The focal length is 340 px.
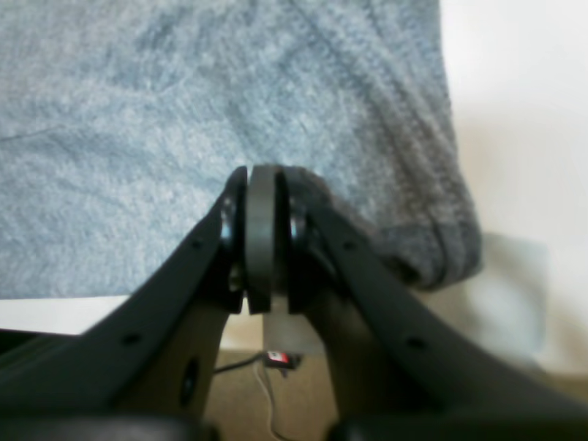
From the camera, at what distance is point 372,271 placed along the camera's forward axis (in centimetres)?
7.5

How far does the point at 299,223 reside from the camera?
0.303 ft

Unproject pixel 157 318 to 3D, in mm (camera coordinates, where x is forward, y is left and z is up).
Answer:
(60, 25, -18)

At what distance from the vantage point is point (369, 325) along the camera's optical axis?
0.201 ft

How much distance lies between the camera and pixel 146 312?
6.2 centimetres

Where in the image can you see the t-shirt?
(124, 122)

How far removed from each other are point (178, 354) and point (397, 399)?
0.039 m

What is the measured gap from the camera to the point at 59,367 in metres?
0.048

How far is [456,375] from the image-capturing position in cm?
5.2

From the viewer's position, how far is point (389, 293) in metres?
0.069

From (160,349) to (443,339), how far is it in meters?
0.048

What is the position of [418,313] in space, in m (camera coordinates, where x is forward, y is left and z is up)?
(0.064, -0.023, -0.017)

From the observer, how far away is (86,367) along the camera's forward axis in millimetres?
49

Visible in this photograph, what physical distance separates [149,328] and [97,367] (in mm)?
10

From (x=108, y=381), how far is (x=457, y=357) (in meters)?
0.054
